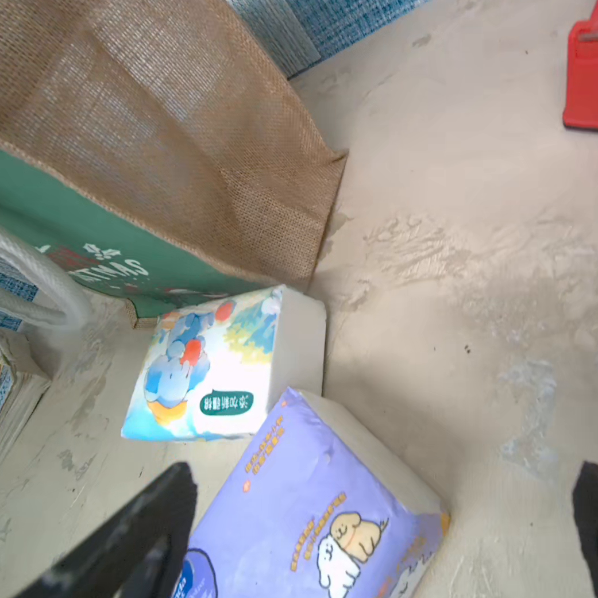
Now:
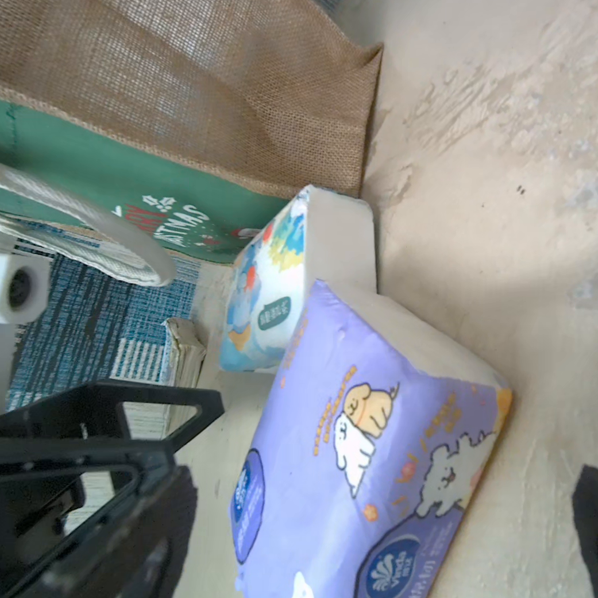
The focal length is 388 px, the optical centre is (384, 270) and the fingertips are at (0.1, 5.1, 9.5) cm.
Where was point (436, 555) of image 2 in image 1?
out of view
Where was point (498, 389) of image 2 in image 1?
[441, 515]
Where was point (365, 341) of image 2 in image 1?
[354, 471]
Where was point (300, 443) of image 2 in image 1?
[273, 555]
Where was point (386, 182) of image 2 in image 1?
[340, 286]
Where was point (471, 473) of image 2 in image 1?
[415, 583]
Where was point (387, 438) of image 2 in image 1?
[372, 564]
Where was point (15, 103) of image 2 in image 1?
out of view
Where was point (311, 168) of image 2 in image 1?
[267, 249]
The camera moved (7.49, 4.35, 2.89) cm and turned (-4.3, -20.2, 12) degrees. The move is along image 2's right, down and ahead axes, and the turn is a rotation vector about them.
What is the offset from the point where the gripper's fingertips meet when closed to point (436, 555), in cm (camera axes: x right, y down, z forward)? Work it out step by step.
Match in image 1: out of view, so can't triangulate
Depth by eye ≈ 15.2 cm
Right of the camera ≈ 2.0 cm
Down from the camera ≈ 10.4 cm
From the fingertips = (right, down, depth) − fingertips = (2.0, 10.4, 15.2) − (0.1, 5.1, 9.5) = (1.9, 5.3, 5.7) cm
Would the fingertips close on that exact spot? no
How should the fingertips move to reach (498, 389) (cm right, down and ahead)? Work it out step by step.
Match in image 1: (441, 515)
Lens distortion: small
With the camera's turn undone = (441, 515) rotated by (4.3, 20.2, -12) degrees = (643, 475)
Shift in x = 643 − 498 = 145 px
Pixels from centre = 643 − 384 = 259 px
Depth = (focal length × move right − pixels from centre × move ahead) / shift = (388 × 7.49 − 259 × 2.89) / 145 = (2906.12 − 748.51) / 145 = 2157.61 / 145 = 14.9 cm
Right of the camera ≈ 4.4 cm
Down from the camera ≈ 4.3 cm
From the fingertips = (right, down, depth) − fingertips = (4.4, 4.3, 14.9) − (0.1, 5.1, 9.5) = (4.3, -0.8, 5.4) cm
Would the fingertips close on that exact spot? no
